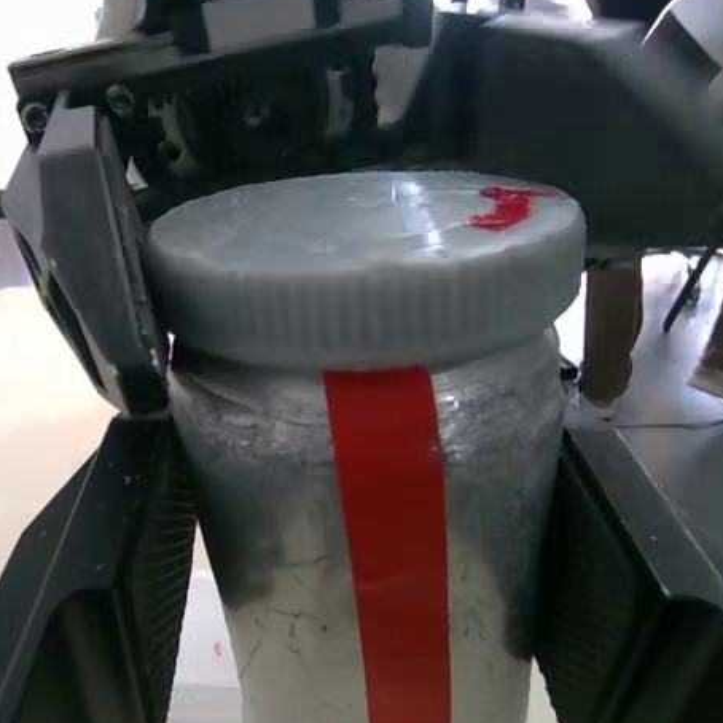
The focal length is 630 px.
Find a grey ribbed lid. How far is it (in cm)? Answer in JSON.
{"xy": [384, 268], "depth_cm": 5.6}
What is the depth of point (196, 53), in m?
0.10
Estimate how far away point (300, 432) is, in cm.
6.1
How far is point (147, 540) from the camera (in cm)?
6.6
